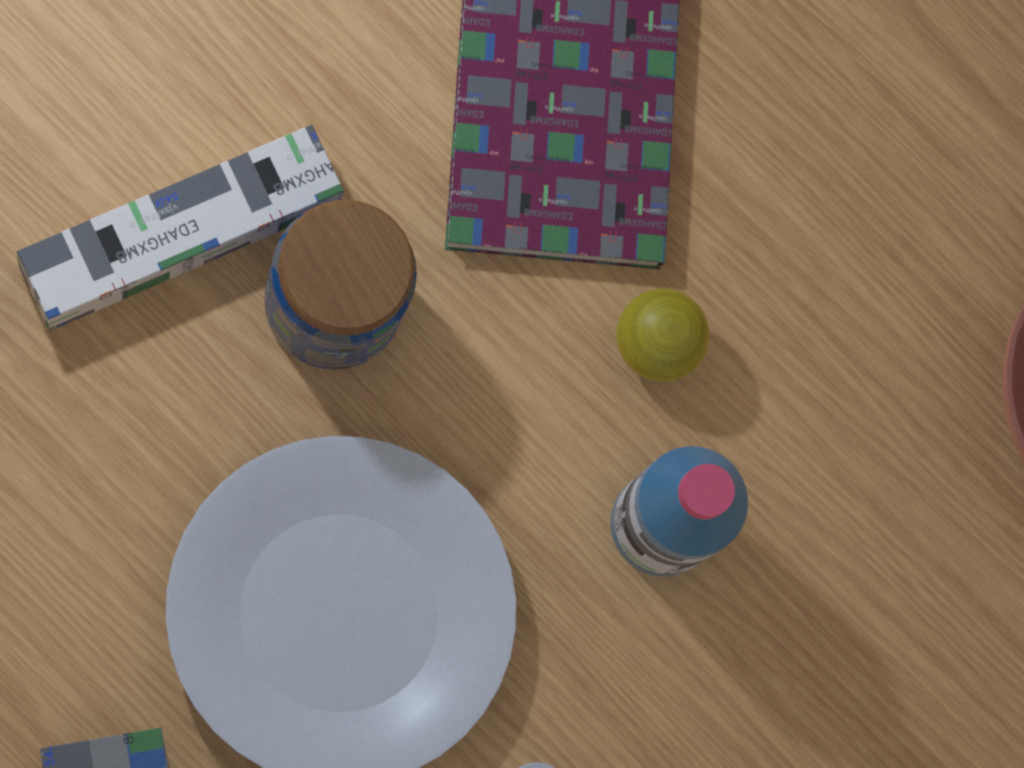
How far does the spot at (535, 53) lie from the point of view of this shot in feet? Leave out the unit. 6.2
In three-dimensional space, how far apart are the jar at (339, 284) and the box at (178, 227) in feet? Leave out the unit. 0.4
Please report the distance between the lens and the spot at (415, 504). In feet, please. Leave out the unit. 6.0
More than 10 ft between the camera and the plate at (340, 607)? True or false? False
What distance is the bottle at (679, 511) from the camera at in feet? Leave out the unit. 5.7
